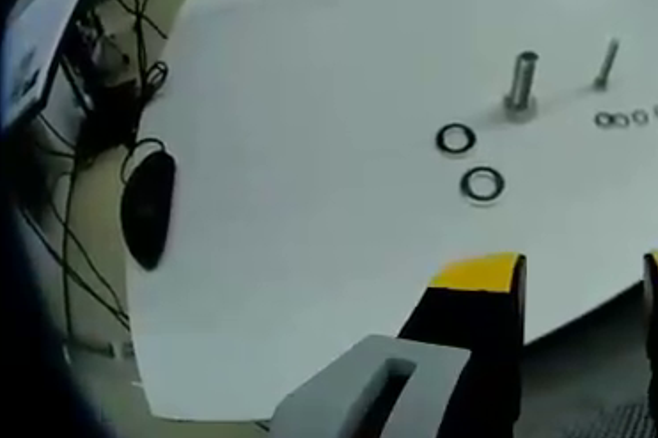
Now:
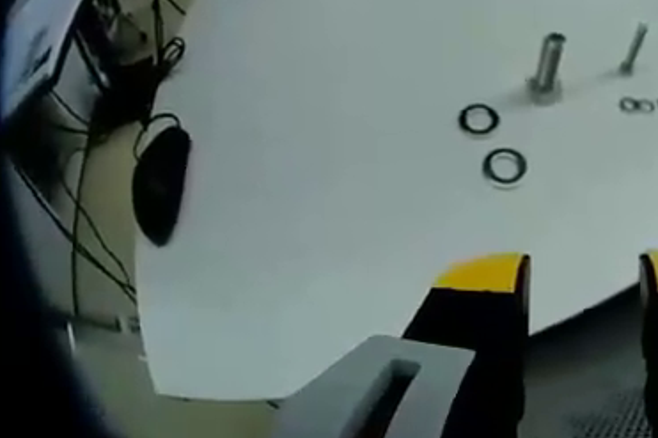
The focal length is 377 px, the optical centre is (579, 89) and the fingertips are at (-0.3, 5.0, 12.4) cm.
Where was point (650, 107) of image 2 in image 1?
[624, 121]
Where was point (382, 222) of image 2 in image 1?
[363, 243]
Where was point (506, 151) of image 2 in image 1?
[484, 169]
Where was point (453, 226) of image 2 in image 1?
[433, 244]
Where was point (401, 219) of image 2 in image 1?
[382, 239]
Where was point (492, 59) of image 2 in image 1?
[468, 77]
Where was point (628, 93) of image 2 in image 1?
[603, 107]
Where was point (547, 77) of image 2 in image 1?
[521, 95]
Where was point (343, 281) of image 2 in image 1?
[326, 300]
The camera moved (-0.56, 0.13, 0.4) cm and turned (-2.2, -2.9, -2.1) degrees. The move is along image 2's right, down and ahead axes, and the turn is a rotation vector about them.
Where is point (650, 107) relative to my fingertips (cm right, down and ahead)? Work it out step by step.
In image 1: (624, 121)
Lens distortion: small
Without the rotation = (624, 121) rotated by (2.2, 2.9, 2.1) degrees = (642, 109)
Shift in x = 642 - 650 = -8 px, too small to triangulate
Estimated depth: about 37.4 cm
Right of the camera = (x - centre x) * depth / focal length = (650 - 579) * 37.4 / 377 = 7.0 cm
Down from the camera = (y - centre y) * depth / focal length = (107 - 89) * 37.4 / 377 = 1.8 cm
Offset = (right, down, depth) - fingertips = (7.0, 1.8, 37.4) - (-0.3, 5.0, 12.4) = (7.3, -3.2, 25.0) cm
Between the fingers? no
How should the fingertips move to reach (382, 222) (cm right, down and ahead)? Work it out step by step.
In image 1: (363, 243)
Lens distortion: too large to triangulate
Estimated depth: about 23.0 cm
Right of the camera: about -14.1 cm
Down from the camera: about 9.5 cm
Offset = (right, down, depth) - fingertips = (-14.1, 9.5, 23.0) - (-0.3, 5.0, 12.4) = (-13.8, 4.5, 10.6) cm
Between the fingers? no
